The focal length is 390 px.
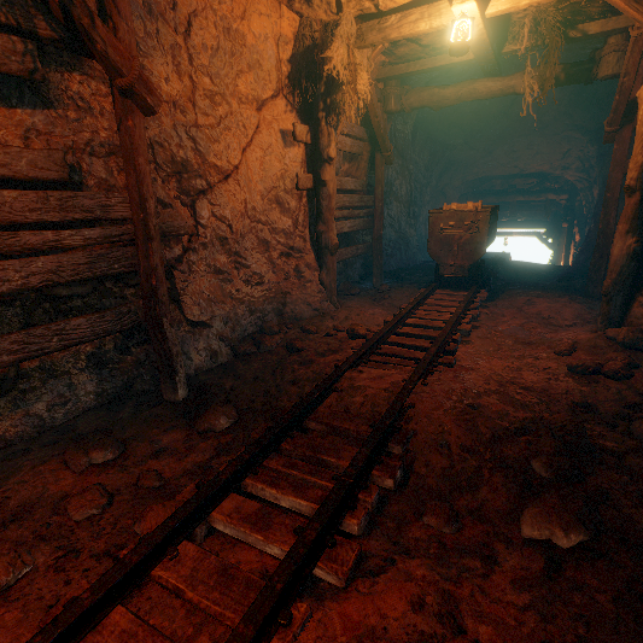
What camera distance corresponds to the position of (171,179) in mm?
4381

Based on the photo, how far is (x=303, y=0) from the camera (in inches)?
210

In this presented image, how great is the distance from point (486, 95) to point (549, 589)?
8098mm

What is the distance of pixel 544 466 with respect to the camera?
2.63 metres

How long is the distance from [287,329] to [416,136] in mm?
9579

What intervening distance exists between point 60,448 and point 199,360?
181 cm

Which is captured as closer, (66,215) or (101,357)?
(66,215)

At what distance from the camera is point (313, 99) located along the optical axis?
6167mm

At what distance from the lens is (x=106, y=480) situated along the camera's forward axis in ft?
9.10

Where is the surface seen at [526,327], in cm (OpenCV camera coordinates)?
(298, 10, 576)

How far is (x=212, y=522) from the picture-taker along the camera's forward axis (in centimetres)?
224

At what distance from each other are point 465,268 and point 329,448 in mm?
5221

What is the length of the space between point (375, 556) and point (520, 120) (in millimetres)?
13214

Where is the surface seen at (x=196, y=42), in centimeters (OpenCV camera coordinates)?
(-144, -316, 447)

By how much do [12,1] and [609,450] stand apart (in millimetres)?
5401

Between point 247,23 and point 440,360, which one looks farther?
point 247,23

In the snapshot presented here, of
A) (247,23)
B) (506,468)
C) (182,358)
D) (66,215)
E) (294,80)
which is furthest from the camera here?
(294,80)

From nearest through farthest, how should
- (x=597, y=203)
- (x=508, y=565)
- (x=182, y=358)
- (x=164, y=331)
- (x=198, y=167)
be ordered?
(x=508, y=565)
(x=164, y=331)
(x=182, y=358)
(x=198, y=167)
(x=597, y=203)

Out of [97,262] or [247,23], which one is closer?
[97,262]

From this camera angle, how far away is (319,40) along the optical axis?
5.76m

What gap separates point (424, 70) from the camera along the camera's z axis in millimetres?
7405

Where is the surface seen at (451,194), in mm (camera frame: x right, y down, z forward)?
(5218, -5083, 16033)

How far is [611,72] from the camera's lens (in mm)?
6458
